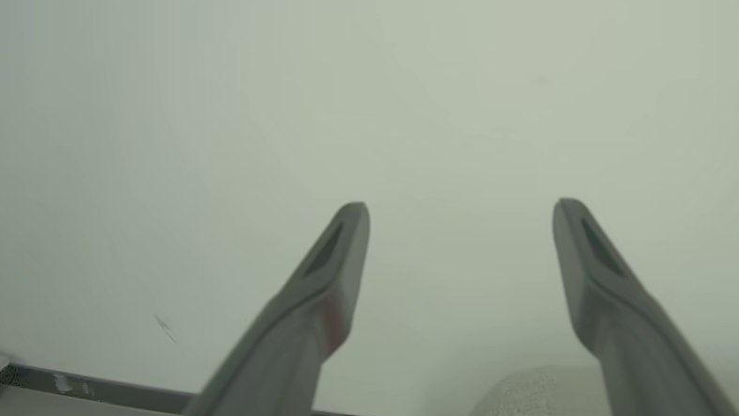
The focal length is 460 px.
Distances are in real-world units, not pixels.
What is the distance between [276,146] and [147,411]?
0.573 metres

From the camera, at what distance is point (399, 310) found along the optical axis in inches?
28.24

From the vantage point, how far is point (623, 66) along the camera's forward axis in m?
0.531

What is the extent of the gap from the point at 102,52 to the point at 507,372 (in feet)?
2.431

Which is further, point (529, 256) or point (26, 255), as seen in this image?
point (26, 255)

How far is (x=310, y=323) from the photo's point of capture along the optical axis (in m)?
0.084

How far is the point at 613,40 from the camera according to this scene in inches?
20.67

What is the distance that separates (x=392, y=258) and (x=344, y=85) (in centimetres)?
25.0

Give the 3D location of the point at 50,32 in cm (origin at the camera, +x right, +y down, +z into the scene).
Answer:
(-41.9, -23.2, 68.6)

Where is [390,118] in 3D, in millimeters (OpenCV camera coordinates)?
(28, -117, 619)

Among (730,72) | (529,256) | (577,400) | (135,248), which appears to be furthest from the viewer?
(135,248)

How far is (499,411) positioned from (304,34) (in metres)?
0.495

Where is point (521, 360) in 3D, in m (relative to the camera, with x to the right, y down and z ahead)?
(0.238, 0.240, 0.699)

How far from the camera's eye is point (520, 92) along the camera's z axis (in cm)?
57.0

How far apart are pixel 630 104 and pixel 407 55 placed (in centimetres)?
28.2

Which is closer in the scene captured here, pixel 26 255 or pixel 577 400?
pixel 577 400

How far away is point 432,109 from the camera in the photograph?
60.2 centimetres

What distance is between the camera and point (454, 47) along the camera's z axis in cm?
57.1

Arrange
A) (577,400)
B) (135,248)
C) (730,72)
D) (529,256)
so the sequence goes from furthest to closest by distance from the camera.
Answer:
(135,248)
(529,256)
(730,72)
(577,400)

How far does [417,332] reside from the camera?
72.4 centimetres

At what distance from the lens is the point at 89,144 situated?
28.80 inches

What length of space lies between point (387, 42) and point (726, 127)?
0.431 meters
